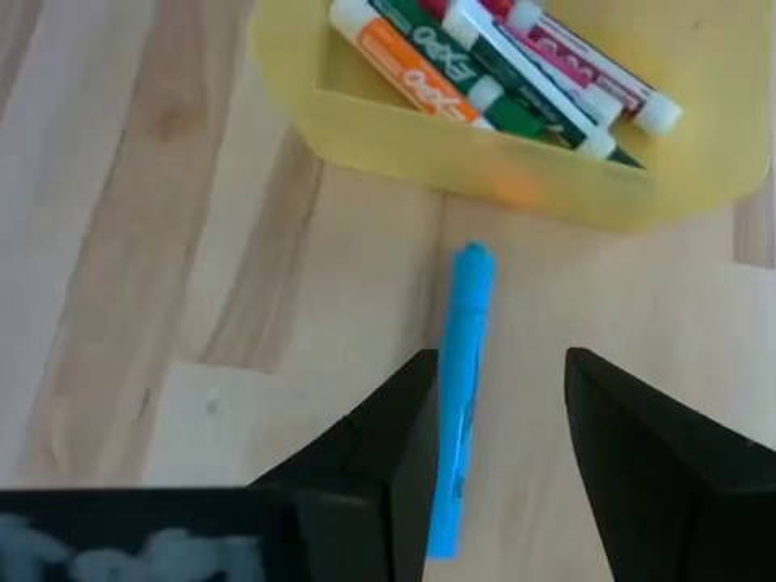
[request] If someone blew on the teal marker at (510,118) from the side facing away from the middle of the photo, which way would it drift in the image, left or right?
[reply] left
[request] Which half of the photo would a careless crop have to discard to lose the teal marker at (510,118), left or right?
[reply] right
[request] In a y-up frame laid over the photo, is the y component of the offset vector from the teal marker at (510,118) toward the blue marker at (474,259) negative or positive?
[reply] negative
